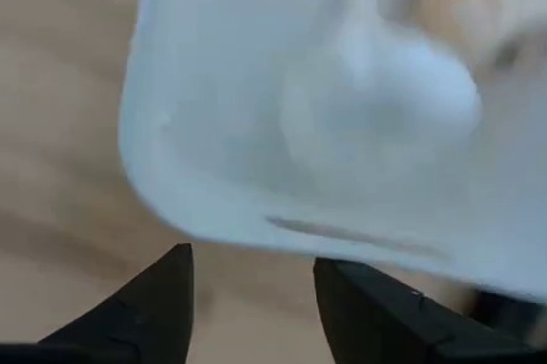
the white basket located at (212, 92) left/right from fingers = Left 1.4 cm
